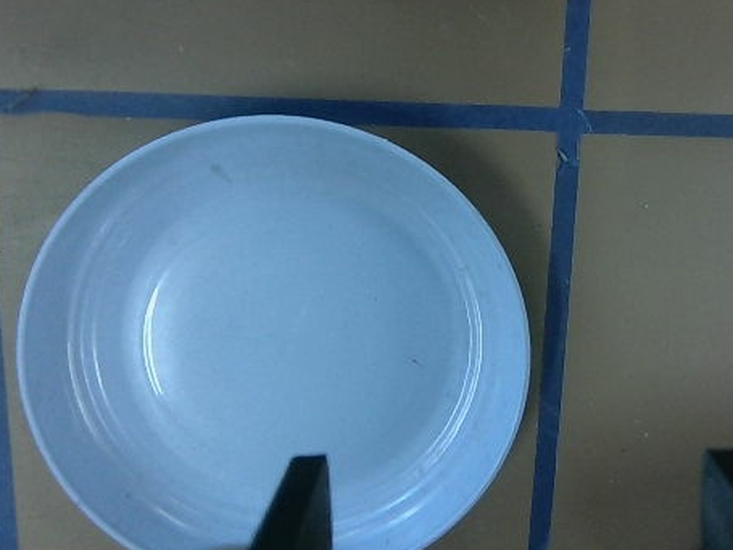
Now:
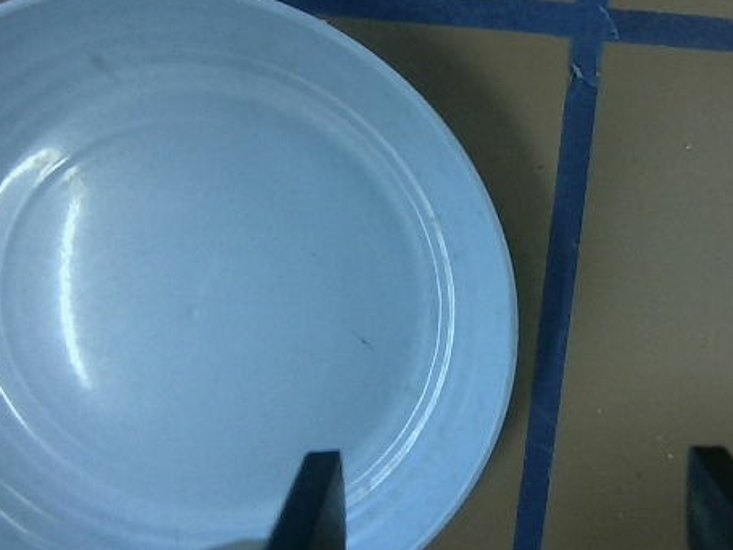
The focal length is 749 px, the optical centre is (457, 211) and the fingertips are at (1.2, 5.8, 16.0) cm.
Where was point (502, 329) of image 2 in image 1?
[518, 347]
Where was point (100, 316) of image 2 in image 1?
[219, 354]
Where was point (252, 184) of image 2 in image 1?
[328, 250]
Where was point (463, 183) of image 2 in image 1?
[485, 242]
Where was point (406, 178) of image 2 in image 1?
[442, 240]
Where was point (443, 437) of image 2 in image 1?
[477, 429]
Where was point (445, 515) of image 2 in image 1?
[482, 487]
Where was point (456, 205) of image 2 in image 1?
[480, 259]
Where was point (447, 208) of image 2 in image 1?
[473, 261]
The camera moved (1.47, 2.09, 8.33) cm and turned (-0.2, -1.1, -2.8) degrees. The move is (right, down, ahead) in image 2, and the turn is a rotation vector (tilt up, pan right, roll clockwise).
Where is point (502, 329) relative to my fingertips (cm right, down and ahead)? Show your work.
In image 1: (518, 347)
Lens distortion: small
With the camera's turn undone = (518, 347) rotated by (0.2, 1.1, 2.8) degrees = (526, 348)
Disparity in x = 526 - 502 = 24 px
Pixels from centre = 526 - 457 = 69 px
Depth = (focal length × move right - pixels from centre × move ahead) / disparity = (749 × 1.47 - 69 × 8.33) / 24 = (1101.03 - 574.77) / 24 = 526.26 / 24 = 21.9 cm
Right of the camera = (x - centre x) × depth / focal length = (502 - 457) × 21.9 / 749 = 1.3 cm
Down from the camera = (y - centre y) × depth / focal length = (329 - 211) × 21.9 / 749 = 3.5 cm
From the fingertips = (right, down, depth) - fingertips = (1.3, 3.5, 21.9) - (1.2, 5.8, 16.0) = (0.1, -2.3, 5.9) cm
If I closed now, would that point be between the fingertips? no
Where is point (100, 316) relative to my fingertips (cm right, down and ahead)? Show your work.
In image 1: (219, 354)
Lens distortion: small
With the camera's turn undone = (219, 354) rotated by (0.2, 1.1, 2.8) degrees = (228, 339)
Disparity in x = 228 - 100 = 128 px
Pixels from centre = 228 - 457 = -229 px
Depth = (focal length × move right - pixels from centre × move ahead) / disparity = (749 × 1.47 - (-229) × 8.33) / 128 = (1101.03 - (-1907.57)) / 128 = 3008.6 / 128 = 23.5 cm
Right of the camera = (x - centre x) × depth / focal length = (100 - 457) × 23.5 / 749 = -11.2 cm
Down from the camera = (y - centre y) × depth / focal length = (316 - 211) × 23.5 / 749 = 3.3 cm
From the fingertips = (right, down, depth) - fingertips = (-11.2, 3.3, 23.5) - (1.2, 5.8, 16.0) = (-12.4, -2.5, 7.5) cm
If I closed now, would that point be between the fingertips? no
